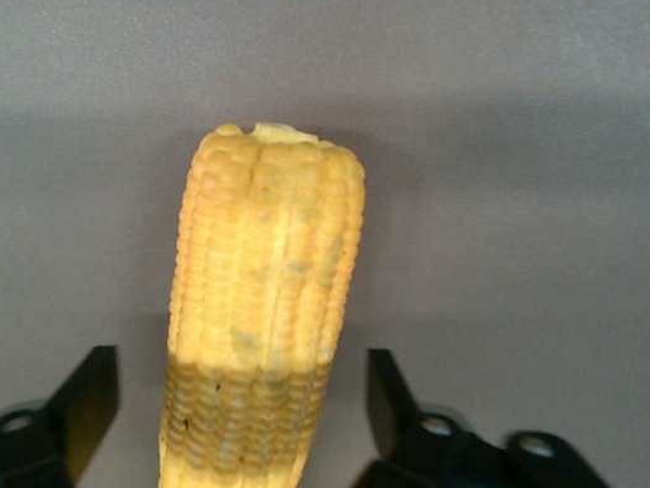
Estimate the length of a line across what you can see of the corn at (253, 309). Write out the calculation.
Actual size ≈ 4.9 cm
Edges: (170, 300), (344, 320)
Size in the image = √((344 − 170)² + (320 − 300)²) = 175 px
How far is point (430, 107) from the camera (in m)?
0.155
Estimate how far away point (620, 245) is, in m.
0.160
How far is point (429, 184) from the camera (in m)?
0.160
